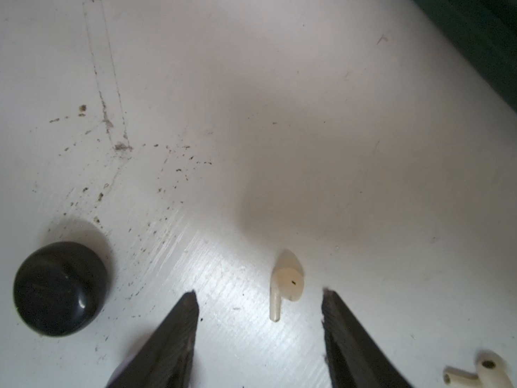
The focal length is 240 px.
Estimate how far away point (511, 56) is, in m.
0.110
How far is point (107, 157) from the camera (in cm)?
14.2
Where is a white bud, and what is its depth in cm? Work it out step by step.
Position in the image: (286, 283)
Edges: (270, 294), (301, 295)
Apparent span = √((301 - 270)² + (295 - 294)²) = 31 px
Physical span ≈ 1.8 cm
Depth = focal length × physical span / apparent span = 240 × 1.8 / 31 = 13.9 cm
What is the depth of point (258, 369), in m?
0.141
